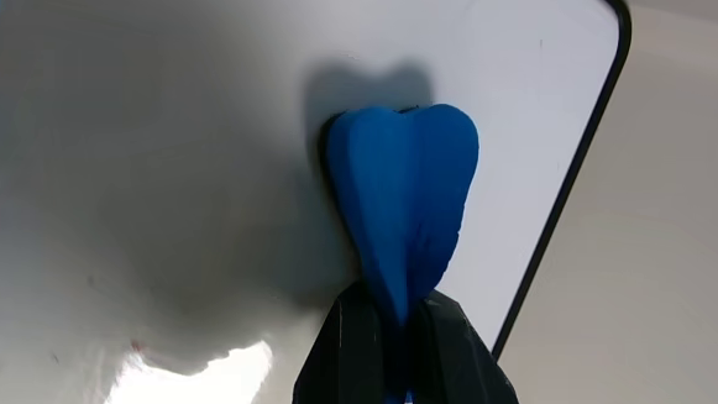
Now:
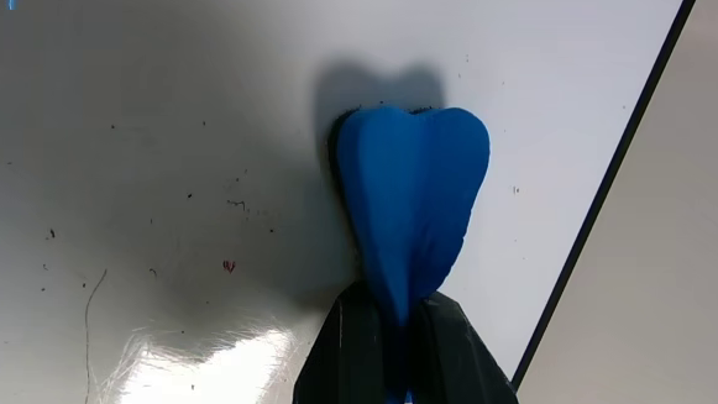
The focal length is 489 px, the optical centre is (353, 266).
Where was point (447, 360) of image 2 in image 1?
on the gripper
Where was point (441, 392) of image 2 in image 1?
on the gripper
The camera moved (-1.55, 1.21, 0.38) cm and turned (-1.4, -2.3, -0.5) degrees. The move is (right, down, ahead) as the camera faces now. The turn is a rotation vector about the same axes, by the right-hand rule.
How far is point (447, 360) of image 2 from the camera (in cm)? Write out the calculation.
Same point in image 1: it moves with the camera, so can't triangulate
Depth by eye ≈ 8.9 cm
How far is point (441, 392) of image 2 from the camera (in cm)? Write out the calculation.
Same point in image 1: it moves with the camera, so can't triangulate
Depth by eye ≈ 8.3 cm
